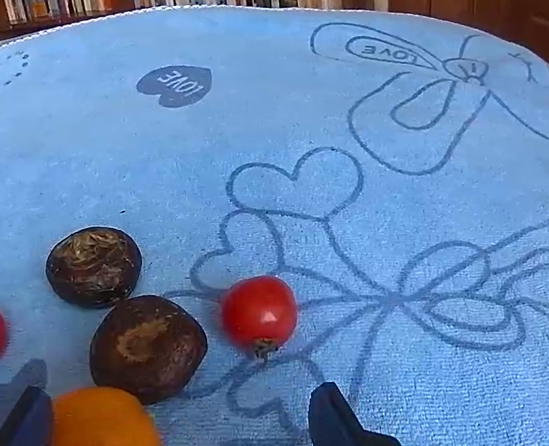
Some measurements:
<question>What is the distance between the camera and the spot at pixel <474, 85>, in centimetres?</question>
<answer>Approx. 34.6 centimetres</answer>
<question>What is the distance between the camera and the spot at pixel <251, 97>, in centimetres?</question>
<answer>Approx. 32.7 centimetres</answer>
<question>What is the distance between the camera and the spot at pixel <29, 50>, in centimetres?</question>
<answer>Approx. 42.5 centimetres</answer>
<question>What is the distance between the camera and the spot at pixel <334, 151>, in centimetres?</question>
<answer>Approx. 27.0 centimetres</answer>
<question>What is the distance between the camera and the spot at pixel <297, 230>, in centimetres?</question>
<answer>Approx. 21.7 centimetres</answer>
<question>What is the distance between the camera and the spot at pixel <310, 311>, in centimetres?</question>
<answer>Approx. 18.1 centimetres</answer>
